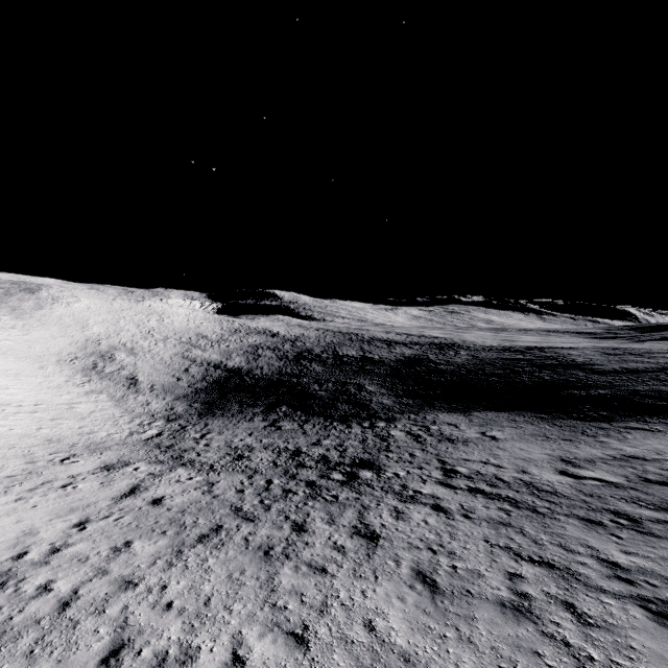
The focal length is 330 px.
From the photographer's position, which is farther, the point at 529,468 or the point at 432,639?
the point at 529,468

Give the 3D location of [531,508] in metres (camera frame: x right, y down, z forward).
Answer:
(6.42, 5.68, 10.84)

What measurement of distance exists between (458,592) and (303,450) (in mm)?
16357

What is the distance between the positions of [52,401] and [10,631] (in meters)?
37.6

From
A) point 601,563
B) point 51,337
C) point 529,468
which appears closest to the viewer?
point 601,563

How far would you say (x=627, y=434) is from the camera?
1881 cm

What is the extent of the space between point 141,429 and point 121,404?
36.0 ft

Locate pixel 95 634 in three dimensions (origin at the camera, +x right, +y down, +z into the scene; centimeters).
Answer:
(-410, 516, 574)

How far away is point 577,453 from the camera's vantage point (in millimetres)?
16578

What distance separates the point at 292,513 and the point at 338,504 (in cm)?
174

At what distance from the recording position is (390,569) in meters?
7.70

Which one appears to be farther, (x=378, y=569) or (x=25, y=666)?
(x=378, y=569)

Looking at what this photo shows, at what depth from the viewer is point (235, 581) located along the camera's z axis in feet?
24.2

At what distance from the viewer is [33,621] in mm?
6066

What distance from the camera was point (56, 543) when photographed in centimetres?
937

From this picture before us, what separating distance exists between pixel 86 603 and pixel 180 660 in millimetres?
2898

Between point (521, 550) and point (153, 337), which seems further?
point (153, 337)

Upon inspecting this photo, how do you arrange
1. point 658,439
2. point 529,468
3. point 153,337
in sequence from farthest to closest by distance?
point 153,337 → point 658,439 → point 529,468

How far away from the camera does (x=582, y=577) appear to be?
7.07 m

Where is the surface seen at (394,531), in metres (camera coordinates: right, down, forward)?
(1.74, 5.75, 9.70)

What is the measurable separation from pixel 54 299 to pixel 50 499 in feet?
229

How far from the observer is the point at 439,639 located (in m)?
5.52

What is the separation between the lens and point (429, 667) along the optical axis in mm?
4957
